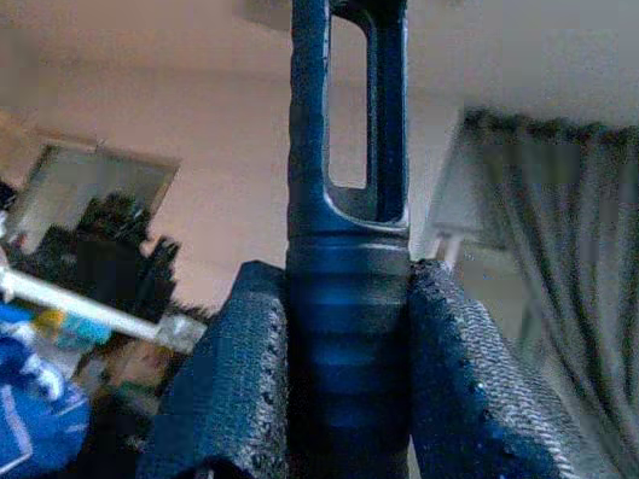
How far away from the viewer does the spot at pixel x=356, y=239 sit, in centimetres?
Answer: Around 8.1 centimetres.
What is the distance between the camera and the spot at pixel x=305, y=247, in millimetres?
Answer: Maybe 83 millimetres.
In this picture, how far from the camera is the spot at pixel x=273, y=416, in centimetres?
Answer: Around 5.9 centimetres.
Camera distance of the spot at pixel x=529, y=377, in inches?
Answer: The camera is 2.5 inches from the spot at pixel x=529, y=377.
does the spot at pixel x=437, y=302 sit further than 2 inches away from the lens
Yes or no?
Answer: yes
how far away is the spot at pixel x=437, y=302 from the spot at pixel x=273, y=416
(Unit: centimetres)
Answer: About 3.3 centimetres apart.
